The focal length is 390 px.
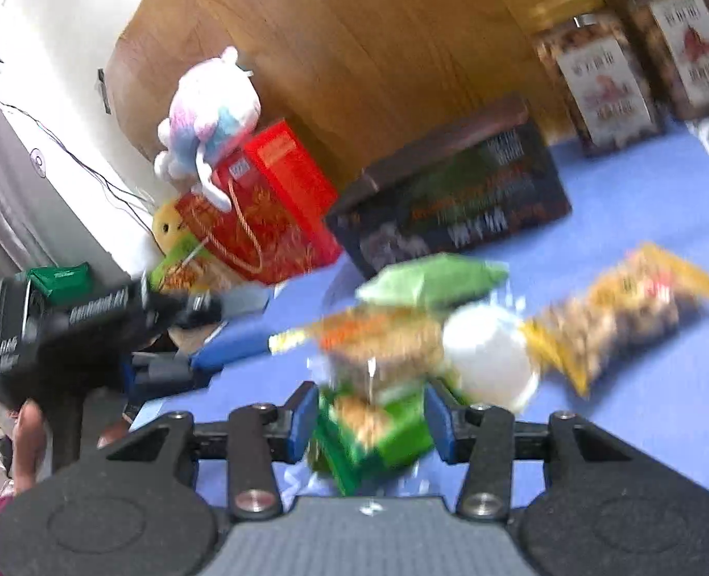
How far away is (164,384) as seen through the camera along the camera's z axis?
0.765 feet

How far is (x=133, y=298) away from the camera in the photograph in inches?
6.51

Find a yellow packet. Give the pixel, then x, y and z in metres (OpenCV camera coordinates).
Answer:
(627, 307), at (0.118, 0.008, 0.136)

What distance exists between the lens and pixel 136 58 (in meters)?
0.504

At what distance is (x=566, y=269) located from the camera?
8.33 inches

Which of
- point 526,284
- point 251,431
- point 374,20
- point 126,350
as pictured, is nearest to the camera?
point 251,431

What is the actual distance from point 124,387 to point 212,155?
0.328 meters

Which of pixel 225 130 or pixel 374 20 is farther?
pixel 225 130

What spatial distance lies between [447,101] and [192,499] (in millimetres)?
466

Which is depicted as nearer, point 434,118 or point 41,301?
point 434,118

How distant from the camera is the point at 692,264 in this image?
0.140 metres

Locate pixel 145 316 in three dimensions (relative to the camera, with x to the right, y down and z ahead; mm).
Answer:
(-105, 14, 172)

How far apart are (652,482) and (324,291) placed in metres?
0.389

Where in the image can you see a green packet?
(374, 440)

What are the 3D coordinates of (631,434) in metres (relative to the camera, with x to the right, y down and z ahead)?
(0.109, 0.058, 0.115)

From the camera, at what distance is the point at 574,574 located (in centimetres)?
3.4

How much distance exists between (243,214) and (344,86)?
21.5 cm

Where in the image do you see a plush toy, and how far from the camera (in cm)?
(213, 105), 40.5 cm

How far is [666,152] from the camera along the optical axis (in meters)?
0.219

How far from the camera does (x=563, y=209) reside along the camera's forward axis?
253 millimetres
